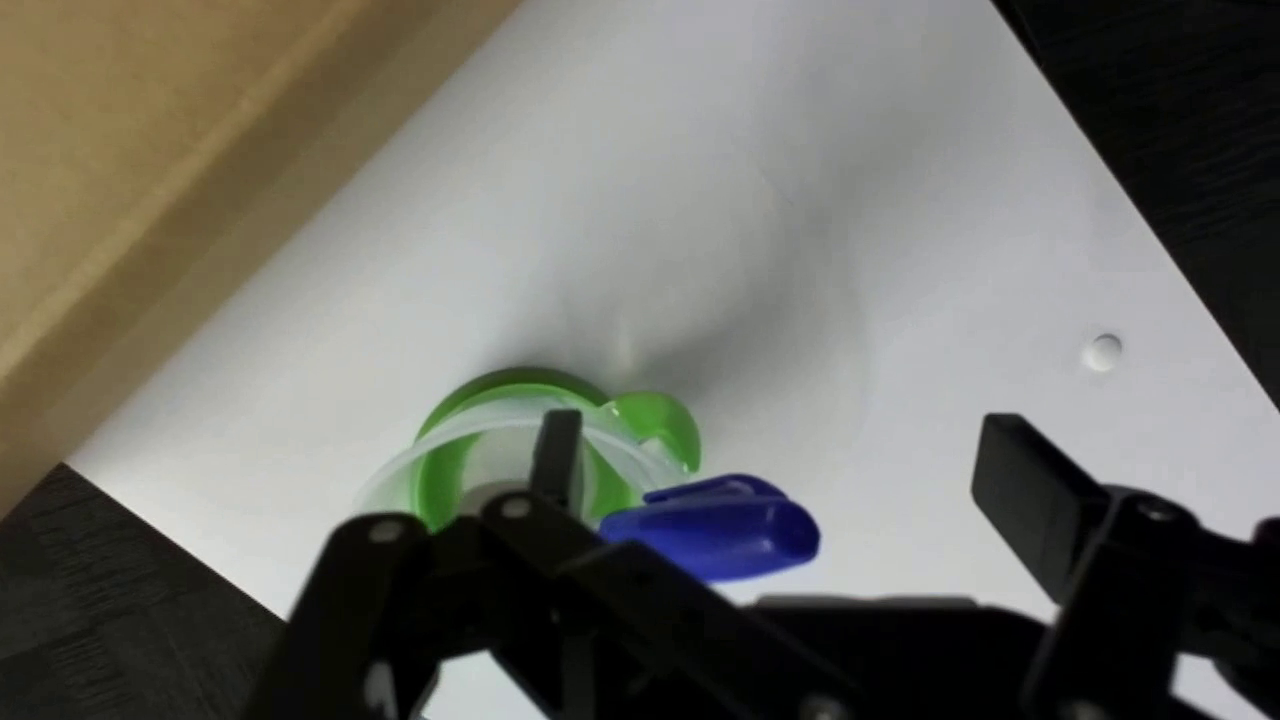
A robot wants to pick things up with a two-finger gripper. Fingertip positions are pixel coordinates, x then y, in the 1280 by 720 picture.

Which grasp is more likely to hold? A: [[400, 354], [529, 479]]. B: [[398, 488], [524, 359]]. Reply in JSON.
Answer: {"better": "A", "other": "slips"}

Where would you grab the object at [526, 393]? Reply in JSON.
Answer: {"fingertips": [[432, 383], [477, 455]]}

